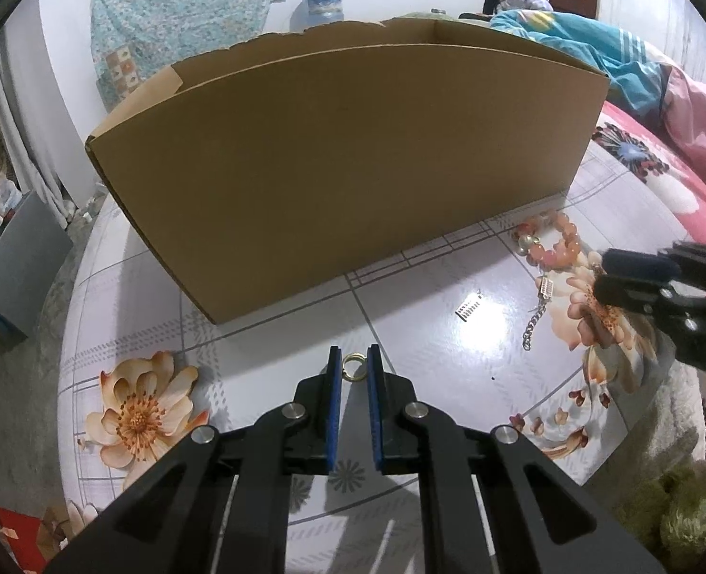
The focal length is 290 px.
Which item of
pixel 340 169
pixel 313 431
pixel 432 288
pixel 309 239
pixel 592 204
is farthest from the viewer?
pixel 592 204

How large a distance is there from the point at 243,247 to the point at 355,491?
110mm

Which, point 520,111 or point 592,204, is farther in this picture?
point 592,204

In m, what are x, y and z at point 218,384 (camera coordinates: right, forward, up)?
(-0.065, 0.126, -0.048)

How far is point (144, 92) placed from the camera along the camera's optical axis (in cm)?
9.9

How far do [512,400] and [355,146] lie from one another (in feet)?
0.414

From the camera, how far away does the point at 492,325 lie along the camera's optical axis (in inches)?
5.31

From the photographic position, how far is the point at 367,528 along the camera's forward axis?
8.7cm

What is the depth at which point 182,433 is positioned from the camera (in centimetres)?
11.1

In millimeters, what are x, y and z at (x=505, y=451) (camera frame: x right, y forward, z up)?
(37, 56, -40)

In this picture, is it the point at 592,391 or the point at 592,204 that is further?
the point at 592,204

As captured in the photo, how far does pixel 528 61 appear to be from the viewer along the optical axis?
0.082m

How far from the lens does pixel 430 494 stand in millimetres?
49

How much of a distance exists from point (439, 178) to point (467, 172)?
0.018m

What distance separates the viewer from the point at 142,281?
0.166 m

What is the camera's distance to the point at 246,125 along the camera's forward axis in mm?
74

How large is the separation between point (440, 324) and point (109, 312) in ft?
0.702

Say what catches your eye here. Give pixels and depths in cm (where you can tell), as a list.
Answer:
- open cardboard box (343,181): 10.7 cm
- small gold ring (353,367)
